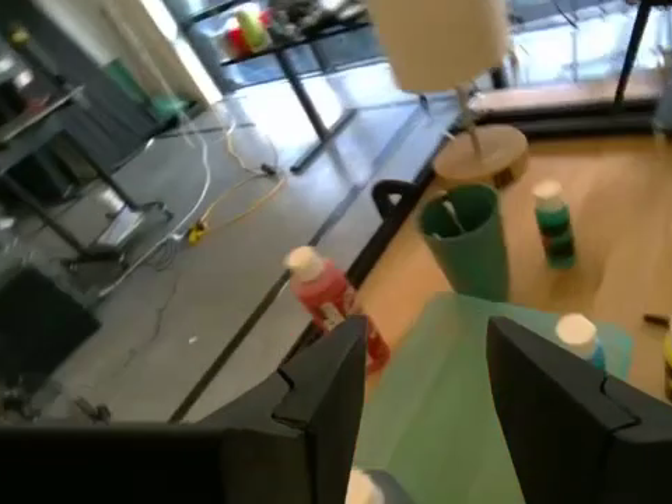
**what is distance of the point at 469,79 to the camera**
The distance between the lens and the point at 469,79 is 1.7ft.

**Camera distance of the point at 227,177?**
From the lens, the point at 227,177 is about 11.5ft away.

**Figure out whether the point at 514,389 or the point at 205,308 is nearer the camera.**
Of the two, the point at 205,308 and the point at 514,389, the one nearest the camera is the point at 514,389.

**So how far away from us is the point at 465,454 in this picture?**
The point at 465,454 sits 1.3ft from the camera.

